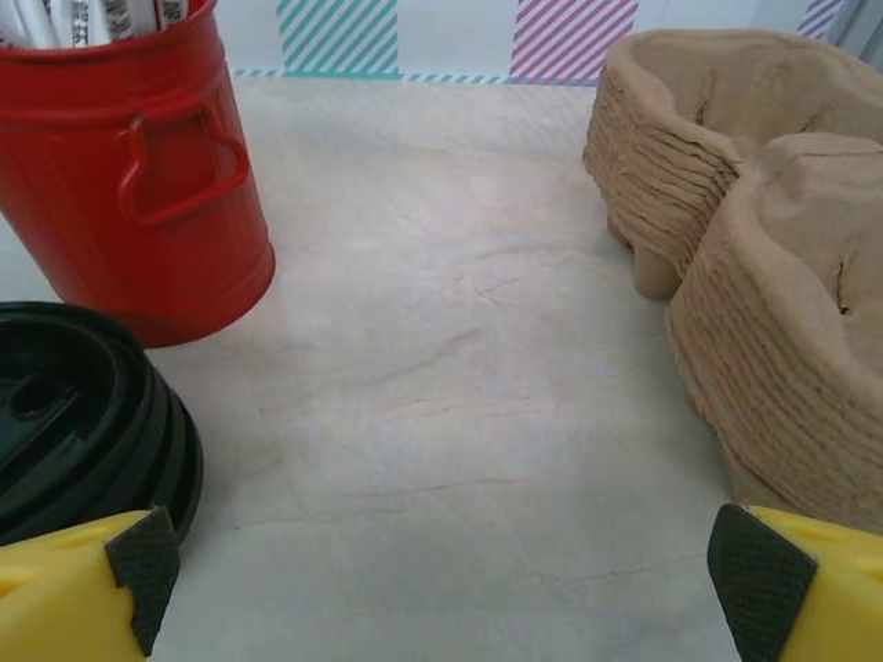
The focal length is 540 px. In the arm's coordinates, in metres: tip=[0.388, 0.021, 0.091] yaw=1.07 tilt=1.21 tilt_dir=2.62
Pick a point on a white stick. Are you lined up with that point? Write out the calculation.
White stick: at (37, 28)
Where the gripper would land if it went straight down: (429, 654)
Gap right in the picture ≈ -0.139 m
Gap up in the picture ≈ 0.164 m
Picture right, in the arm's axes = (cos(yaw), sin(yaw)) = (cos(1.07), sin(1.07)) = (0.480, 0.877)
Picture up, in the arm's axes = (-sin(yaw), cos(yaw)) = (-0.877, 0.480)
Move = gap right × picture right + gap up × picture up = -0.139 × (0.480, 0.877) + 0.164 × (-0.877, 0.480) = (-0.211, -0.043) m
New position = tip + move = (0.388, 0.021) + (-0.211, -0.043) = (0.177, -0.022) m
Length of the move = √((-0.211)² + (-0.043)²) = 0.215 m
Lined up (within 0.02 m)? 0.215 ≥ 0.02, so no
